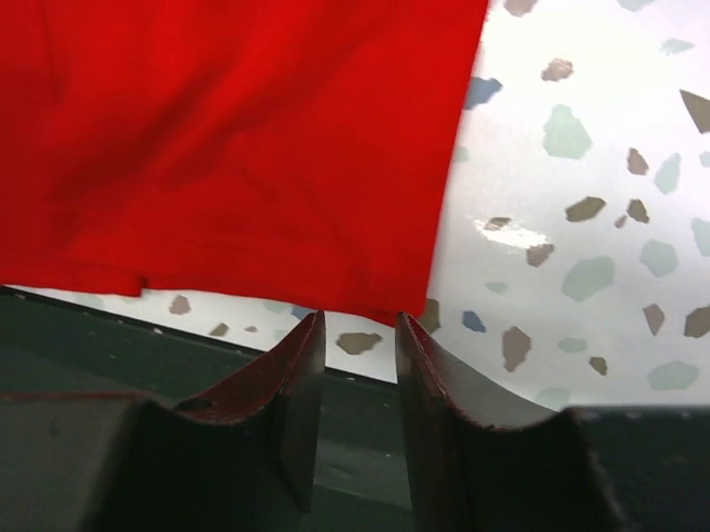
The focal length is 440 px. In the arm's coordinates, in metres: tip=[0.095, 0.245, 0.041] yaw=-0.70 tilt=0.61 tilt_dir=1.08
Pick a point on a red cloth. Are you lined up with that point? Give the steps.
Red cloth: pixel (230, 146)
Where the gripper would land if lowered straight down: (370, 297)
Gap right in the picture ~ -0.053 m
Gap up in the picture ~ 0.058 m
Picture right, in the arm's axes = (cos(yaw), sin(yaw)) = (cos(-0.70), sin(-0.70)) = (0.765, -0.644)
Picture up, in the arm's axes = (-sin(yaw), cos(yaw)) = (0.644, 0.765)
Move = gap right * picture right + gap up * picture up = -0.053 * (0.765, -0.644) + 0.058 * (0.644, 0.765) = (-0.003, 0.079) m
Target = tip + move = (0.095, 0.245) + (-0.003, 0.079) = (0.092, 0.324) m
Distance to move = sqrt((-0.003)**2 + 0.079**2) = 0.079 m
Lined up (within 0.02 m)? 0.079 >= 0.02, so no
